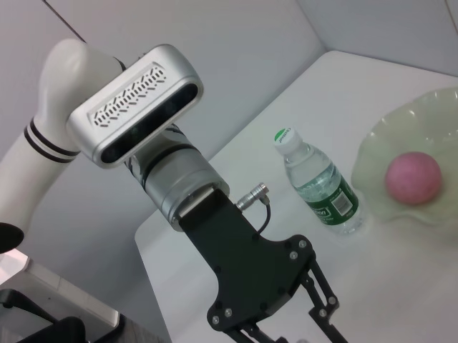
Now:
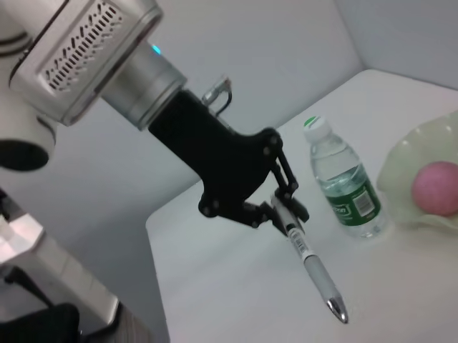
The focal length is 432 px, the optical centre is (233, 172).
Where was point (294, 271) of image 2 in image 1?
hidden
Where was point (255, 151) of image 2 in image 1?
moved
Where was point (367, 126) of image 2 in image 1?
[336, 115]
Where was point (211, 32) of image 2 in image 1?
[168, 40]
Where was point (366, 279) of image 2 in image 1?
[354, 276]
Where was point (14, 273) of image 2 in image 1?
[12, 297]
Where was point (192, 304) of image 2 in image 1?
[193, 318]
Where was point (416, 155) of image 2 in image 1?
[385, 146]
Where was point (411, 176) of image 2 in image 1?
[383, 167]
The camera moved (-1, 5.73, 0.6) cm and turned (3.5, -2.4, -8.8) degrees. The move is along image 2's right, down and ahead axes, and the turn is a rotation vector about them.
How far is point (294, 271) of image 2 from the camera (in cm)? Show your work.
Same point in image 1: hidden, so can't triangulate
Depth ≈ 59.0 cm
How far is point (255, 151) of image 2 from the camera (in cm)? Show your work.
Same point in image 1: it moved, so can't triangulate
Depth ≈ 38.1 cm
